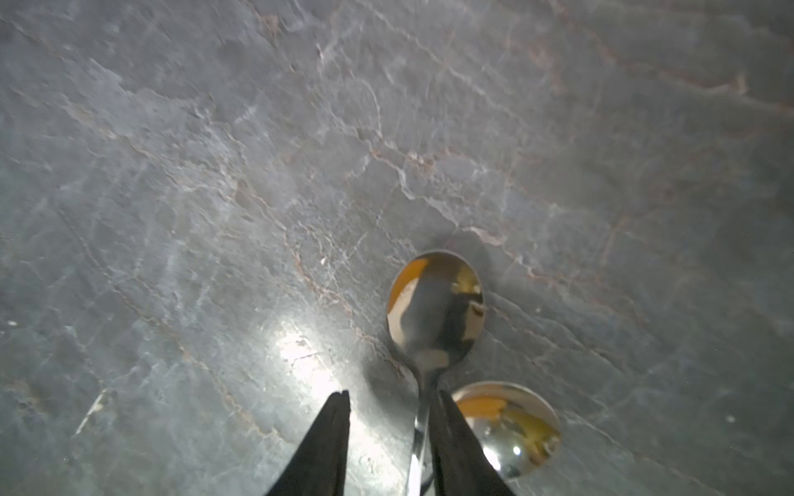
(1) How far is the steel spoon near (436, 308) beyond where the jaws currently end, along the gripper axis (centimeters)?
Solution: 1.6
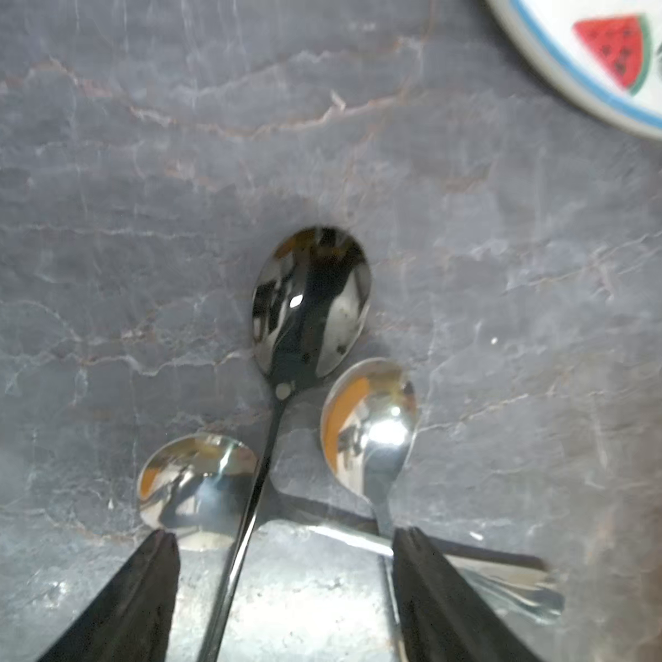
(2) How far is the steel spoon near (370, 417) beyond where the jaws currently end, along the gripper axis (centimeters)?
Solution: 3.4
